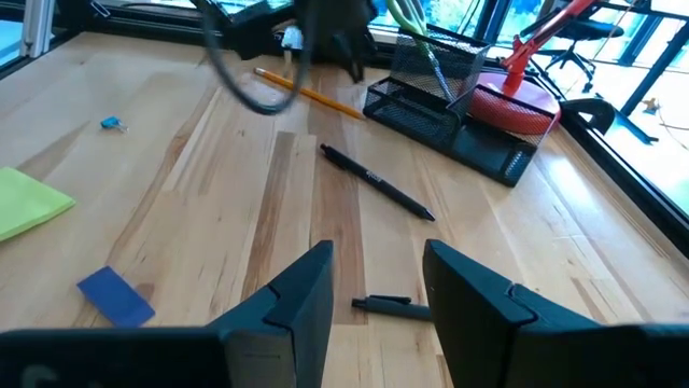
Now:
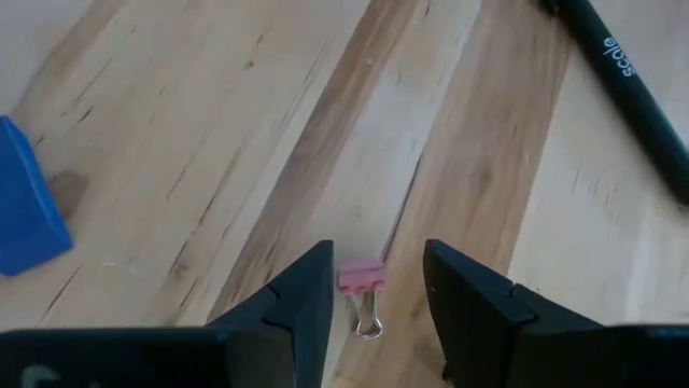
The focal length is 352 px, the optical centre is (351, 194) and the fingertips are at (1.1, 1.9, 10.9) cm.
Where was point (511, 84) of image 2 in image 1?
[337, 197]
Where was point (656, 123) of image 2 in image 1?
[396, 193]
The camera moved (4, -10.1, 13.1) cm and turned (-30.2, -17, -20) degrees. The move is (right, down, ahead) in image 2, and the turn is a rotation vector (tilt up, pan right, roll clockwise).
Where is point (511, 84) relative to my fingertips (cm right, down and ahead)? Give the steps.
Same point in image 1: (337, 197)
Lens distortion: small
Without the rotation = (337, 197) rotated by (30.2, 17, 20) degrees = (487, 7)
Parallax in y = 7 - 84 = -77 px
Pixels from centre = 7 - 194 = -187 px
Depth = (focal length * move down - pixels from centre * move ahead) / parallax = (352 * (-10.1) - (-187) * 13.1) / (-77) = (-3555.2 - (-2449.7)) / (-77) = -1105.5 / (-77) = 14.4 cm
Right of the camera = (x - centre x) * depth / focal length = (511 - 351) * 14.4 / 352 = 6.5 cm
Down from the camera = (y - centre y) * depth / focal length = (84 - 194) * 14.4 / 352 = -4.5 cm
From the fingertips = (right, down, depth) - fingertips = (6.5, -4.5, 14.4) - (1.1, 1.9, 10.9) = (5.4, -6.4, 3.5) cm
Between the fingers? no
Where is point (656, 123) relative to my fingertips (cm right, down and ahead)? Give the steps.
Same point in image 1: (396, 193)
Lens distortion: small
Without the rotation = (396, 193) rotated by (30.2, 17, 20) degrees = (561, 23)
Parallax in y = 23 - 123 = -100 px
Pixels from centre = 23 - 194 = -171 px
Depth = (focal length * move down - pixels from centre * move ahead) / parallax = (352 * (-10.1) - (-171) * 13.1) / (-100) = (-3555.2 - (-2240.1)) / (-100) = -1315.1 / (-100) = 13.2 cm
Right of the camera: about 11.6 cm
Down from the camera: about -2.7 cm
From the fingertips = (right, down, depth) - fingertips = (11.6, -2.7, 13.2) - (1.1, 1.9, 10.9) = (10.5, -4.6, 2.3) cm
Between the fingers? no
